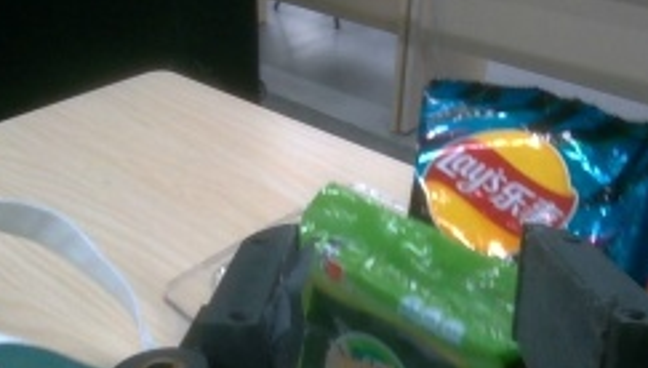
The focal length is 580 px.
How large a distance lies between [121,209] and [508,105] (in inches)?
14.02

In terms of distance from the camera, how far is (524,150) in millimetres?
236

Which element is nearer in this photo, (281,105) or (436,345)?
(436,345)

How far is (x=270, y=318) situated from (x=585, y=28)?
156.7cm

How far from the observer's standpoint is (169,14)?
155.2cm

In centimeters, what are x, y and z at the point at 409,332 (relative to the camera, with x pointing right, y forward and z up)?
(3.3, 21.6, -5.6)

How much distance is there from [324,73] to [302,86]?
14.3 centimetres

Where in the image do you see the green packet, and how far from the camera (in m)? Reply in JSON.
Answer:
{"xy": [393, 350], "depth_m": 0.228}

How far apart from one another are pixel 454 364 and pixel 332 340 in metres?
0.068

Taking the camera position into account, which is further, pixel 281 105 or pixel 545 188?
pixel 281 105

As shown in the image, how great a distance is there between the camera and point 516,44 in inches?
61.64

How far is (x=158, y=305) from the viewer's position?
1.327ft

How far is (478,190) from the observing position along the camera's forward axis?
23.4 centimetres

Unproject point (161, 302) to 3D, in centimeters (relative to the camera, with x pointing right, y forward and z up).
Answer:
(-11.3, 40.6, -8.3)

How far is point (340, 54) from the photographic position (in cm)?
250.3

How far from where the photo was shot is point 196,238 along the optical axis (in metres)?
0.468

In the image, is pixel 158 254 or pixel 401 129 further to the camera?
pixel 401 129

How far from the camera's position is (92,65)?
1.439 meters
